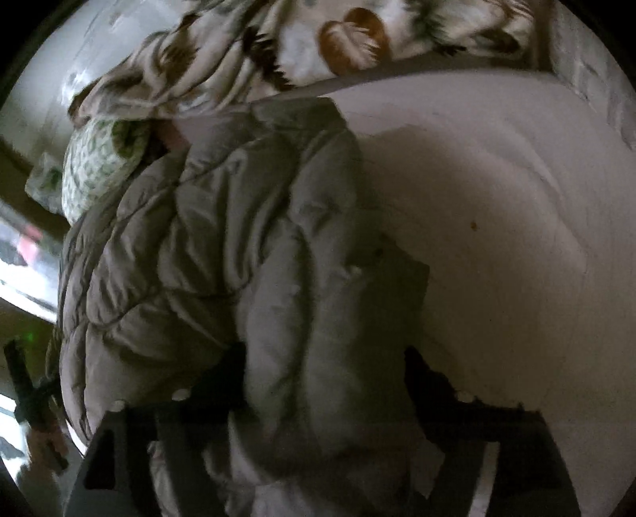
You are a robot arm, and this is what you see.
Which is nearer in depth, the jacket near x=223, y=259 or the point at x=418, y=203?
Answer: jacket near x=223, y=259
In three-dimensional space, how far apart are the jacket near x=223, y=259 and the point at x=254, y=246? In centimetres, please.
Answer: 1.9
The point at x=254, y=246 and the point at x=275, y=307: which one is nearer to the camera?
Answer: point at x=275, y=307
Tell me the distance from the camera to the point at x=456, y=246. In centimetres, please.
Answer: 14.3
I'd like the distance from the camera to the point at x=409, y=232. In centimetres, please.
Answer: 15.9
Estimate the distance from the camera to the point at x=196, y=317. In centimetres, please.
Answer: 9.9
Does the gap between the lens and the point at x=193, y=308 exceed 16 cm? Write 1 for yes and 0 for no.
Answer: 0
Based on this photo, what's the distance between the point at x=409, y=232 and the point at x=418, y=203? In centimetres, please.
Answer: 2.7
